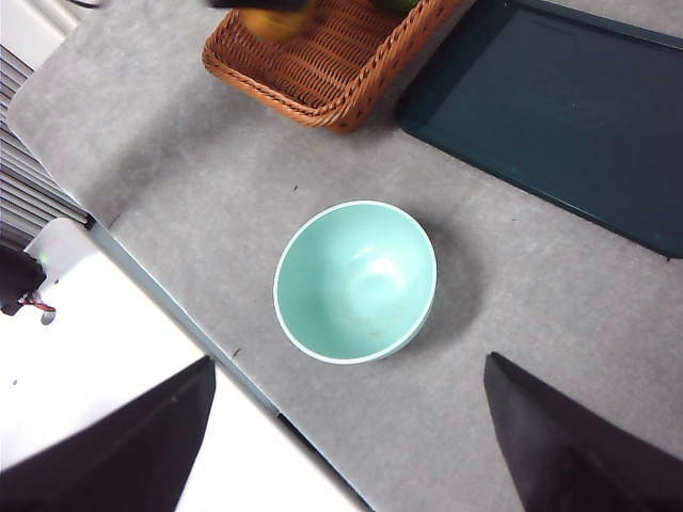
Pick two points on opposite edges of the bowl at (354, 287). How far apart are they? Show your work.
Actual size ~ 11.6 cm
Opposite edges: (354, 202), (354, 363)
Size in pixels = 363 - 202 = 161 px
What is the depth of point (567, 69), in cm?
39.5
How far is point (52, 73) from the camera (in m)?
0.663
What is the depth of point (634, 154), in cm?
35.1
